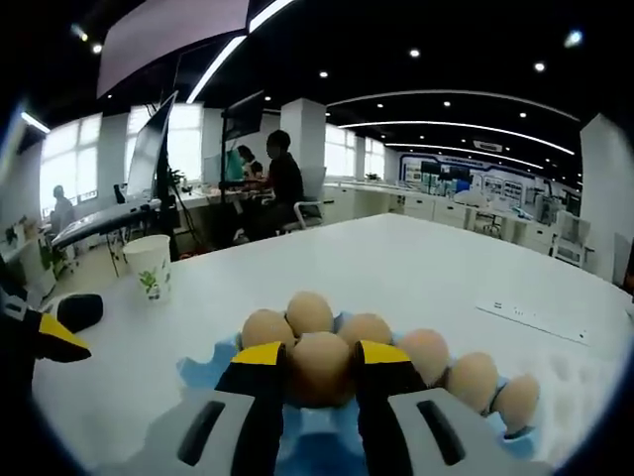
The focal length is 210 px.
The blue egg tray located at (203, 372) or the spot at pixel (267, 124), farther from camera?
The spot at pixel (267, 124).
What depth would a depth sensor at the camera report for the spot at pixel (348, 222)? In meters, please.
Roughly 0.700 m.
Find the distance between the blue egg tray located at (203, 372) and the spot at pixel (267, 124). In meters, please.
Roughly 5.388 m.
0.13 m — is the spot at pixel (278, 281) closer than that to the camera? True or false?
False.
